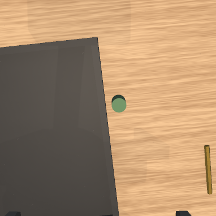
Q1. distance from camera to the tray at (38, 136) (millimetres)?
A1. 369

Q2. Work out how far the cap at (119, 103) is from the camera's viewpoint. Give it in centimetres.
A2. 34.0

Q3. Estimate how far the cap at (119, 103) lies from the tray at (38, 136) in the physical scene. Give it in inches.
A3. 4.5

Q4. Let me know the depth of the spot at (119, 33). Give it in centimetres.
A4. 34.0

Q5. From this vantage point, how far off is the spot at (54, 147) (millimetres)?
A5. 373

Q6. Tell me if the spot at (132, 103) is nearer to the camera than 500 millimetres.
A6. yes

